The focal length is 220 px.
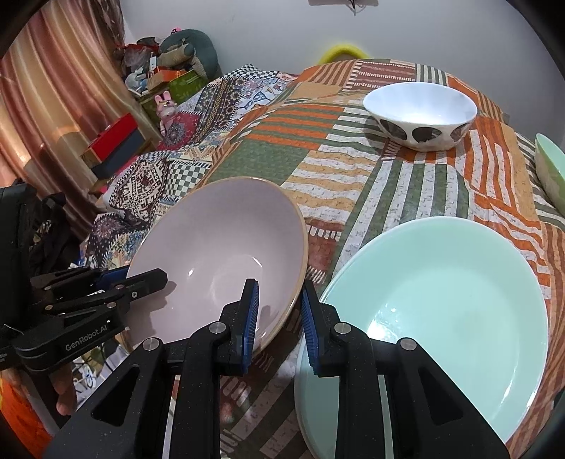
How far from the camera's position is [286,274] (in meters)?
0.140

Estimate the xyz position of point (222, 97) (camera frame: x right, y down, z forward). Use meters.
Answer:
(-0.211, -0.536, 0.717)

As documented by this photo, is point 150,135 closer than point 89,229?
No

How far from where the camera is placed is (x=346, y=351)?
65 millimetres

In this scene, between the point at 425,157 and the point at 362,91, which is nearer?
the point at 425,157

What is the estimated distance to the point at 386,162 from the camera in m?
0.193

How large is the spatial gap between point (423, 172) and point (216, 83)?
0.875m

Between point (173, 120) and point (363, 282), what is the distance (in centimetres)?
92.7

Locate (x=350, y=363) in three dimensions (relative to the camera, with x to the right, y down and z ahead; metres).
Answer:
(0.024, 0.041, 0.059)

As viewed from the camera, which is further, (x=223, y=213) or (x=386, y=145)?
(x=386, y=145)

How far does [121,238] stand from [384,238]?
55.8 centimetres

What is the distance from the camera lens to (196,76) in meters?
1.141

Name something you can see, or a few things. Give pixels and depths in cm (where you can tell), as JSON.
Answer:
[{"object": "large pink bowl", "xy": [219, 254], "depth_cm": 18.9}, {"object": "green bowl", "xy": [551, 170]}, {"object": "pale green plate", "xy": [441, 300], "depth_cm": 10.7}]

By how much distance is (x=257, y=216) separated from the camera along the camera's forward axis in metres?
0.170

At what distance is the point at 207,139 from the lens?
67.1 cm

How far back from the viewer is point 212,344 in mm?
68

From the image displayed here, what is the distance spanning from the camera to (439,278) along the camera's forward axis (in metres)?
0.114

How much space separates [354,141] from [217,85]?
0.765m
